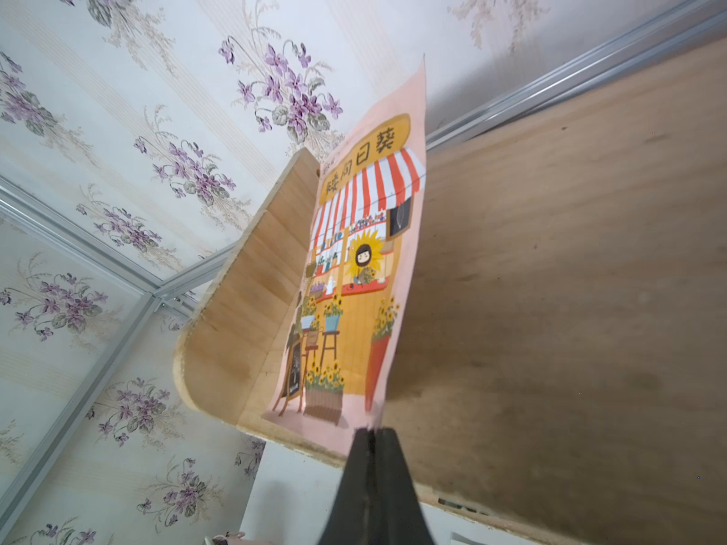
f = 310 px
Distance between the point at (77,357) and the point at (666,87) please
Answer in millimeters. ~833 millimeters
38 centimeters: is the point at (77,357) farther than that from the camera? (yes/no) Yes
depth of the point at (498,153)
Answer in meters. ~0.188 meters
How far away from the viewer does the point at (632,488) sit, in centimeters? ~8.0 centimeters
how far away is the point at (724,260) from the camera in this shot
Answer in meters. ~0.095 meters
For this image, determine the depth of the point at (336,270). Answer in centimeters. ~15.7 centimeters
